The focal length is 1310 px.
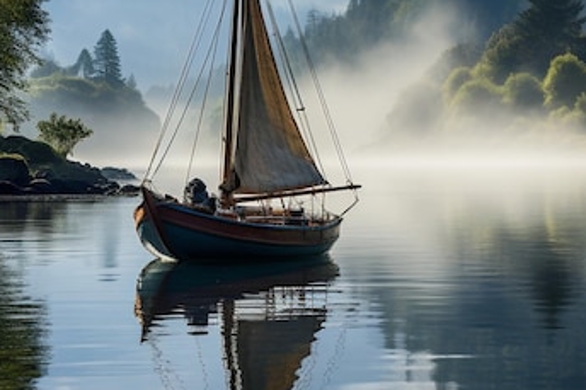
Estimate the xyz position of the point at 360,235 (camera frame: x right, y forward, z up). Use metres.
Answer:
(3.11, 60.44, -1.89)

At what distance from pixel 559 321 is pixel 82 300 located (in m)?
12.6

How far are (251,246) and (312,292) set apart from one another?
8.90 meters

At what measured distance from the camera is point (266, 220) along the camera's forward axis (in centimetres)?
4855

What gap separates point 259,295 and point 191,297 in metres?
1.87

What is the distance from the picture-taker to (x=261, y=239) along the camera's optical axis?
45.8m

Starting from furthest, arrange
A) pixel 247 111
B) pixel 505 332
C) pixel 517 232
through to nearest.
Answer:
pixel 517 232 → pixel 247 111 → pixel 505 332

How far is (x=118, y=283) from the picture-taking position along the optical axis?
39669 millimetres

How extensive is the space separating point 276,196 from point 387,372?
2598 cm

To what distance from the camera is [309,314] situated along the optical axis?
3177 cm

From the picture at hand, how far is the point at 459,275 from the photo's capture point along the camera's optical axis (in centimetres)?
4108

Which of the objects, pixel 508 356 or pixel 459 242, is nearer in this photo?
pixel 508 356

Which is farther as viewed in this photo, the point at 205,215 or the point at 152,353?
the point at 205,215

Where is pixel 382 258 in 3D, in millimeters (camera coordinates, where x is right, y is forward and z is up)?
(3299, 48224, -2321)

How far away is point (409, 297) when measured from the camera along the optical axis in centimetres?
3507

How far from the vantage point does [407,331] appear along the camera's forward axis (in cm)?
2856

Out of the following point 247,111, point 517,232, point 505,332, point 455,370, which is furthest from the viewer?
point 517,232

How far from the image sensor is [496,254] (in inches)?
1893

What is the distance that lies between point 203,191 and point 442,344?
20.5 m

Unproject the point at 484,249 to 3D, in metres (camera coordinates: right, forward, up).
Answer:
(7.39, 50.30, -2.10)

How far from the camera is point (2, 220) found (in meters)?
68.9

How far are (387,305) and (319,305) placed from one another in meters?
1.75
